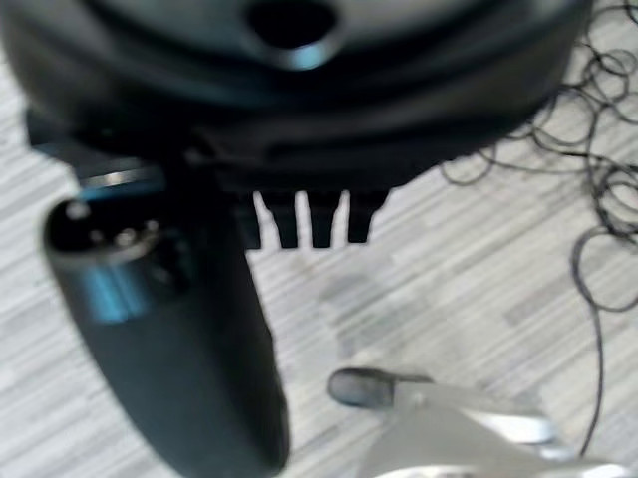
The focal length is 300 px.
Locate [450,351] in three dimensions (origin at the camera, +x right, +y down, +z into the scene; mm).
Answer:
(280, 217, 639)

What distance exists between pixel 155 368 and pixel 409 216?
67.0 centimetres

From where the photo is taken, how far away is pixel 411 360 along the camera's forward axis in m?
0.63

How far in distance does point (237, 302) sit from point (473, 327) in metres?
0.69

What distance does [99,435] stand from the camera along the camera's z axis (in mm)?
600

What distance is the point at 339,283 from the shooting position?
2.151ft

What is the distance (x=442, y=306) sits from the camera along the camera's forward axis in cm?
65.3

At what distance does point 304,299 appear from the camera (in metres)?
0.65

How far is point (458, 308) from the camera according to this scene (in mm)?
653

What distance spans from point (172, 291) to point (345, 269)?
0.61 m

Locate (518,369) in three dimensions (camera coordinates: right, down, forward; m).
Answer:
(0.424, 0.256, 0.636)

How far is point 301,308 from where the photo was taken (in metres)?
0.65

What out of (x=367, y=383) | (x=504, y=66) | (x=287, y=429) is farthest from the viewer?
(x=367, y=383)

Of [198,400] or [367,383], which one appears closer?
[198,400]

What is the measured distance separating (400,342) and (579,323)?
39.6 centimetres

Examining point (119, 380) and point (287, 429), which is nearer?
point (119, 380)

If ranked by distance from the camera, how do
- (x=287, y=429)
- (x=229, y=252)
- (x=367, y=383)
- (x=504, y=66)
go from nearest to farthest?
(x=504, y=66), (x=229, y=252), (x=287, y=429), (x=367, y=383)

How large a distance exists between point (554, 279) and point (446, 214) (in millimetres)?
276

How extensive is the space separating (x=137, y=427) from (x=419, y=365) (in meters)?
0.65

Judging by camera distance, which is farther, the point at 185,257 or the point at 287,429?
the point at 287,429

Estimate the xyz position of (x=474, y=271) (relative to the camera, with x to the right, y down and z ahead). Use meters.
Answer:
(0.345, 0.049, 0.667)

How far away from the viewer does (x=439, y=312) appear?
651mm

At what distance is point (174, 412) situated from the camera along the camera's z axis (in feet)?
0.23
